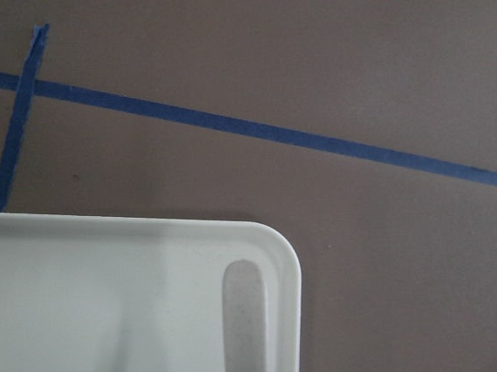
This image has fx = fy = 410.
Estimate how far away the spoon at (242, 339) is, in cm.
16.0
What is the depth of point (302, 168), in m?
0.27
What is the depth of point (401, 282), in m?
0.27
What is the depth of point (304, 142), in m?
0.27
